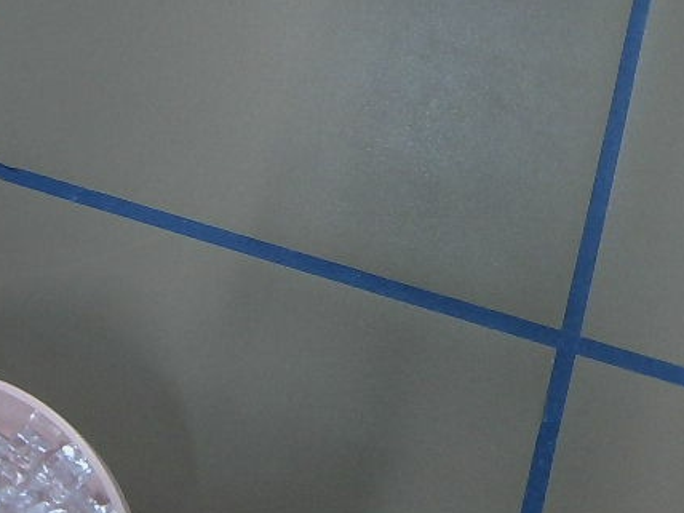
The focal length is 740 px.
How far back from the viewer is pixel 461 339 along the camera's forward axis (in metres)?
0.408

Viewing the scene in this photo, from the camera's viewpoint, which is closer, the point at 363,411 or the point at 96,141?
the point at 363,411

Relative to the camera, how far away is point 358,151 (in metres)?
0.434

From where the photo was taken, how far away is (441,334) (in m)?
0.409

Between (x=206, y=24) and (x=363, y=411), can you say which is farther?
(x=206, y=24)

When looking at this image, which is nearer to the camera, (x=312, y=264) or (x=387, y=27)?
(x=312, y=264)

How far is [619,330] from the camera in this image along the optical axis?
41.1 cm

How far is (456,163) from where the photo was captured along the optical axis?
17.03 inches

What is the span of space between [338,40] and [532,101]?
0.403 ft

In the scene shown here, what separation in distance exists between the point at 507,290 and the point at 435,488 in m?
0.112

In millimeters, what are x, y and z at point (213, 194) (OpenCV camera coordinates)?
(-75, -36, 426)

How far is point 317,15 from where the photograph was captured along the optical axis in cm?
45.6

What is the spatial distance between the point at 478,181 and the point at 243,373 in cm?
17.2

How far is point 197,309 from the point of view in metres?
0.410

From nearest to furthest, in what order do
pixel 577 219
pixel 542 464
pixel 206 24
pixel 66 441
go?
1. pixel 66 441
2. pixel 542 464
3. pixel 577 219
4. pixel 206 24

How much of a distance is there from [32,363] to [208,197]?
5.28 inches

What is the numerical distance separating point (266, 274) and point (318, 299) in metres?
0.033

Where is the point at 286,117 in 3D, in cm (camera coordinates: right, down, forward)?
(-3.3, -8.3, 43.8)

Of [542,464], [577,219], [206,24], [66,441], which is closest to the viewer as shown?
[66,441]

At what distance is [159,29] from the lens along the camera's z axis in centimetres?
45.2

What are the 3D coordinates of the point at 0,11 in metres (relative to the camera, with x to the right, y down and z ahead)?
(-0.220, -0.157, 0.454)

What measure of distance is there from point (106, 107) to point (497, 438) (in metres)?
0.293

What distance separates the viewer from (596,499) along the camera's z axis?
0.390 meters
